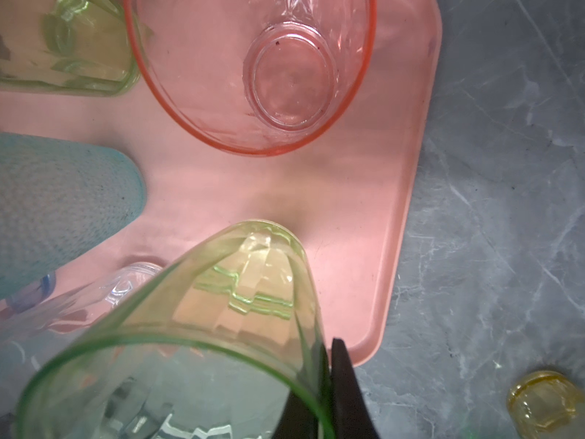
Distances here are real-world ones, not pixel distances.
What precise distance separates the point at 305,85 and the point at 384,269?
0.464 ft

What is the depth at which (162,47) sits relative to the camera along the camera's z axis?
0.573 ft

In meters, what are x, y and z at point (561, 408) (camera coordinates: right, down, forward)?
(0.230, 0.152, 0.191)

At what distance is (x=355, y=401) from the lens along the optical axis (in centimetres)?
6.4

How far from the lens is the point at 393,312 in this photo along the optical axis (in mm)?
204

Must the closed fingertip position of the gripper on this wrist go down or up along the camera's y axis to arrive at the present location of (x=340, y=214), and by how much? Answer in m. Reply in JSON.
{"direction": "up", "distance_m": 0.052}

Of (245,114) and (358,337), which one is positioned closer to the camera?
(245,114)

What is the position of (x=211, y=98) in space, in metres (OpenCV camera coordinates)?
(-0.056, -0.080, 0.179)

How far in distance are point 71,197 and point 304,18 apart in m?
0.166

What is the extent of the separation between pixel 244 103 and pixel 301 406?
0.553 feet

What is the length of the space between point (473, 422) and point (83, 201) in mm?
352

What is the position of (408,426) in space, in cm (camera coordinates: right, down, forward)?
(11.4, 18.7, 23.3)

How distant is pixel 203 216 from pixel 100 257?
0.099 meters

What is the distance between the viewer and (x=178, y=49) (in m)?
0.173

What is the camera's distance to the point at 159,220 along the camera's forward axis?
20.9 centimetres

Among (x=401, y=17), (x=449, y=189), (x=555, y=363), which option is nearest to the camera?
(x=401, y=17)

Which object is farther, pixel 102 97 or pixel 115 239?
pixel 115 239

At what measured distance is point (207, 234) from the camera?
0.206 m

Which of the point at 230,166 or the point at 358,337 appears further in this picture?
the point at 358,337

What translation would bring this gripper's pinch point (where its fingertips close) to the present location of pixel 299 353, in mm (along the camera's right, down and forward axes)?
(-8, -6, -10)

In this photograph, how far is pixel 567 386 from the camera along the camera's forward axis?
0.191 m

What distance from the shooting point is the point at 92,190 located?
0.154 metres

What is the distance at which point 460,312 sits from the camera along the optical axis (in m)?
0.196

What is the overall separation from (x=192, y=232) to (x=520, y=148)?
0.253 meters

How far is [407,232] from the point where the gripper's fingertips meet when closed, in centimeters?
12.6

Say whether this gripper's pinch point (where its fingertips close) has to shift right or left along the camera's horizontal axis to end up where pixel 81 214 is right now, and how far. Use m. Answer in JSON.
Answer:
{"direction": "left", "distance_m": 0.123}

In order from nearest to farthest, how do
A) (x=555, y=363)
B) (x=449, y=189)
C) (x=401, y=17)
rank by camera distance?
(x=401, y=17) → (x=449, y=189) → (x=555, y=363)
